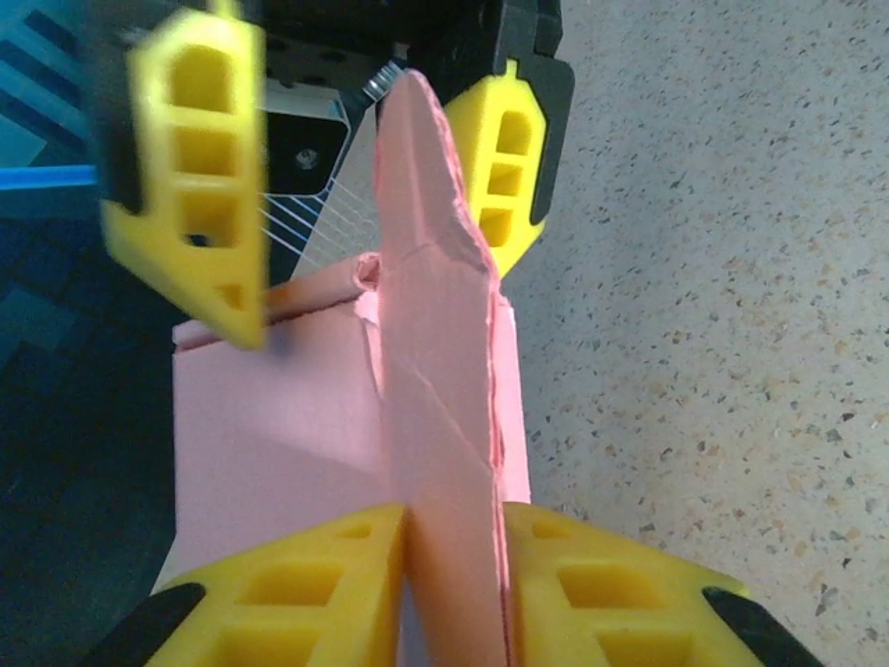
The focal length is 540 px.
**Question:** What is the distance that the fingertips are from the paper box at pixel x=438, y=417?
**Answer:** That's about 1.0 inches.

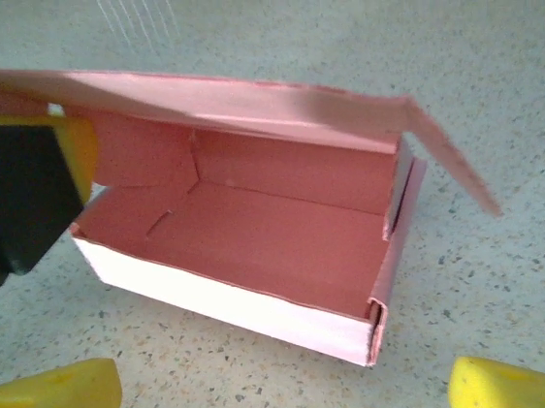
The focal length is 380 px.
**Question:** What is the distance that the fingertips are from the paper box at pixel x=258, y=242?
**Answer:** That's about 5.3 inches.

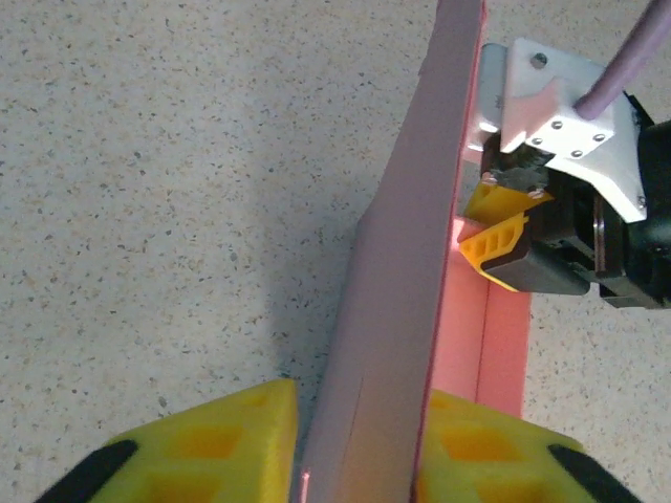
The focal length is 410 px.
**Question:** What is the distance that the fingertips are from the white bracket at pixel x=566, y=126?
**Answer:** That's about 4.4 inches.

